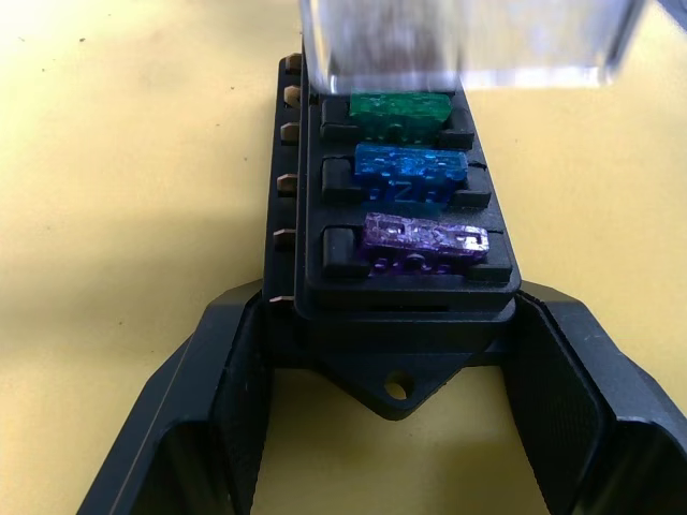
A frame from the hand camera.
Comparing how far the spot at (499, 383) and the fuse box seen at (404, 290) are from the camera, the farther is the spot at (499, 383).
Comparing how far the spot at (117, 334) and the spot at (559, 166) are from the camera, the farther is the spot at (559, 166).
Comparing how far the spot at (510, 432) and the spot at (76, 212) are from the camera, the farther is the spot at (76, 212).
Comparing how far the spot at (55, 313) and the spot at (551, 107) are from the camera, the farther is the spot at (551, 107).
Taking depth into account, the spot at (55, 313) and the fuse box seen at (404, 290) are 3.2 inches apart.
